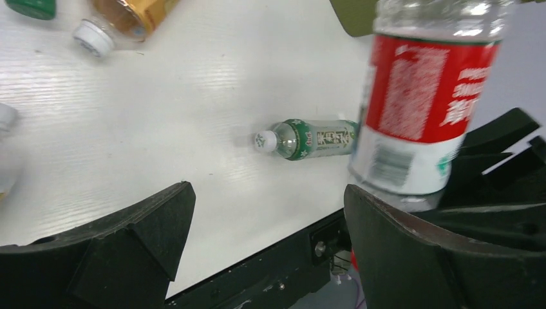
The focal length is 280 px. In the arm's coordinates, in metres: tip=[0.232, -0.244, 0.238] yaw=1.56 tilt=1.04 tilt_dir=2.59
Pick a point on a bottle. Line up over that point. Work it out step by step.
Bottle: pixel (300, 138)
Where the gripper would land: (142, 163)
Error right in the image ≈ 0.200 m
Error up in the image ≈ 0.031 m
Image right, in the arm's axes = (cos(yaw), sin(yaw)) = (cos(1.56), sin(1.56)) = (0.011, 1.000)
Image up, in the arm's axes = (-sin(yaw), cos(yaw)) = (-1.000, 0.011)
Move = error right × image right + error up × image up = 0.200 × (0.011, 1.000) + 0.031 × (-1.000, 0.011) = (-0.029, 0.200) m
New position = tip + move = (0.232, -0.244) + (-0.029, 0.200) = (0.203, -0.044) m
Length of the move = √((-0.029)² + 0.200²) = 0.202 m
Lined up before the move (within 0.02 m)? 0.202 ≥ 0.02, so no
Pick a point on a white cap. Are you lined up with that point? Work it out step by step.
White cap: pixel (93, 38)
Where the gripper would land: (142, 163)
Error right in the image ≈ -0.052 m
Error up in the image ≈ 0.117 m
Image right, in the arm's axes = (cos(yaw), sin(yaw)) = (cos(1.56), sin(1.56)) = (0.011, 1.000)
Image up, in the arm's axes = (-sin(yaw), cos(yaw)) = (-1.000, 0.011)
Move = error right × image right + error up × image up = -0.052 × (0.011, 1.000) + 0.117 × (-1.000, 0.011) = (-0.118, -0.051) m
New position = tip + move = (0.232, -0.244) + (-0.118, -0.051) = (0.114, -0.295) m
Length of the move = √((-0.118)² + (-0.051)²) = 0.129 m
Lined up (within 0.02 m)? 0.129 ≥ 0.02, so no
